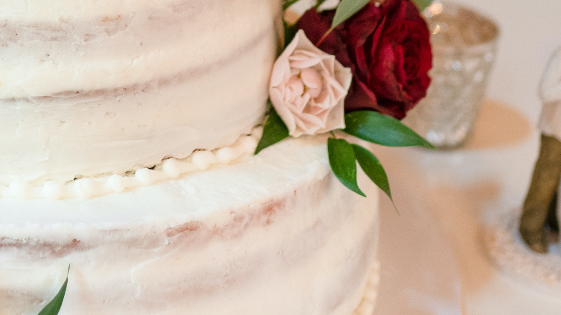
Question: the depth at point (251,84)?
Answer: 117.4 centimeters

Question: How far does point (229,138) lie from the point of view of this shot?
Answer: 116.8 centimeters

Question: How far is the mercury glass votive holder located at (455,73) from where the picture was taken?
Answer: 141.2 centimeters

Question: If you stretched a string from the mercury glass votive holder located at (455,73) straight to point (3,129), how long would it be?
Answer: 39.8 centimeters

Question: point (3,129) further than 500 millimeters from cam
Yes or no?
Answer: Yes

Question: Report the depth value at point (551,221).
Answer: 133.5 centimeters

